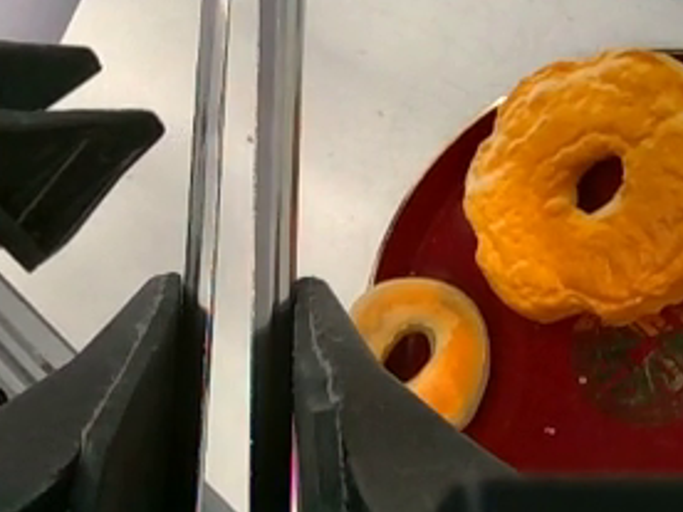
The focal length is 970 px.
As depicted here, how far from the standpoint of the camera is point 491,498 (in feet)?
0.113

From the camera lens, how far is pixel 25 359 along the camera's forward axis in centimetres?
78.9

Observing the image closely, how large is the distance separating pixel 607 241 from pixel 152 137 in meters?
0.220

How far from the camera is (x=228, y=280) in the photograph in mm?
669

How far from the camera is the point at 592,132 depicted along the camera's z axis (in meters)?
0.480

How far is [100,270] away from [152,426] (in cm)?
65.7

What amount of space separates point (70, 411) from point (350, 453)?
2.8cm

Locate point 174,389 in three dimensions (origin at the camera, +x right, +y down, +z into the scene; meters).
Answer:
(-0.020, 0.016, 0.115)

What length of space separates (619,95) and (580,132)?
26mm

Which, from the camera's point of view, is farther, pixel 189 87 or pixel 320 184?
pixel 189 87

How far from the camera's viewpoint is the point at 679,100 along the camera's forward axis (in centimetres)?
46.1

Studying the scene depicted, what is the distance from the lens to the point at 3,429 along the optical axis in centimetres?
8.8

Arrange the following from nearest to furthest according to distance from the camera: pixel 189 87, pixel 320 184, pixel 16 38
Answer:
pixel 320 184, pixel 189 87, pixel 16 38

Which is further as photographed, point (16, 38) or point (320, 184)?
point (16, 38)

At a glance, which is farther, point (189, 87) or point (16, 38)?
point (16, 38)

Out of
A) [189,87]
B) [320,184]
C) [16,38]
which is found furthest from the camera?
[16,38]

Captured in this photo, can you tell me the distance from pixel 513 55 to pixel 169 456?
0.490 meters

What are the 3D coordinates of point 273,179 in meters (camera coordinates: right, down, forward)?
(-0.010, -0.011, 0.135)

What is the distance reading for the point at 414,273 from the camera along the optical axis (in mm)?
573

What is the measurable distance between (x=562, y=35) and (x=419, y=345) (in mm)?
193

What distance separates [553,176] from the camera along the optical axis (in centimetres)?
49.3

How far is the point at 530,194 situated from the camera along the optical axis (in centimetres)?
49.7

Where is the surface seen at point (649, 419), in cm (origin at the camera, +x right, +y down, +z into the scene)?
(14.9, 7.9, 48.8)
